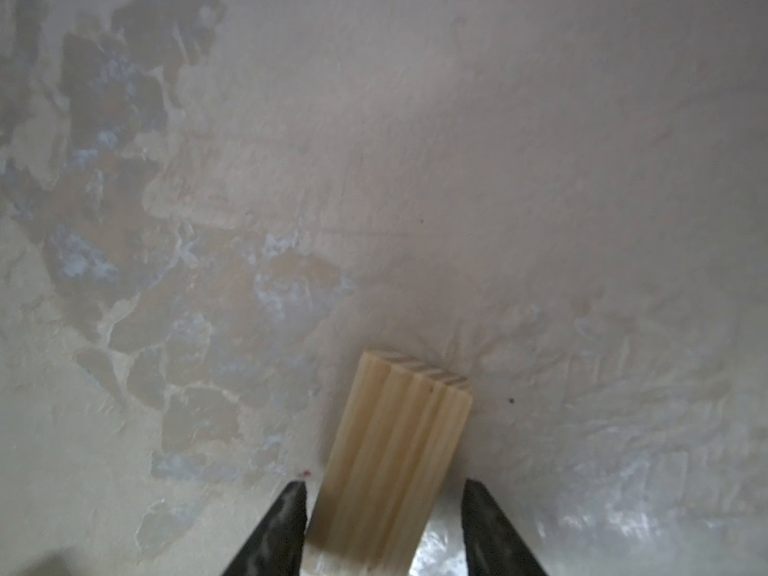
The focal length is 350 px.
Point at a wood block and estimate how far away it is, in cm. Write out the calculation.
Pixel: (409, 401)
Edges: (329, 458), (436, 497)
Size in pixels = sqrt((436 - 329)**2 + (497 - 458)**2) = 114 px
True size ~ 2.9 cm
Distance from the camera = focal length * true size / size in pixels = 350 * 2.9 / 114 = 8.9 cm
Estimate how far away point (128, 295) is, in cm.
11.6
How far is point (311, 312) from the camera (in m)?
0.106
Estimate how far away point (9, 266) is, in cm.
12.4
